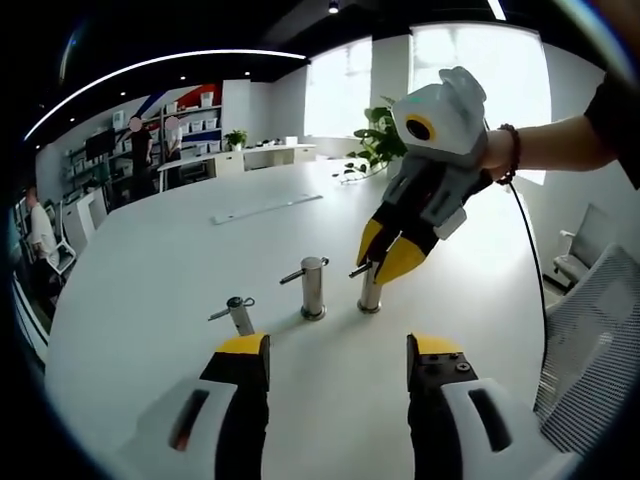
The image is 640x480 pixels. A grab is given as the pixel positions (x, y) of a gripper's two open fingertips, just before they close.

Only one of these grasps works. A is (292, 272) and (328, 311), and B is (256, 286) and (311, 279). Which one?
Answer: A

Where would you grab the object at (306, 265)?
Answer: [[279, 293], [337, 286]]

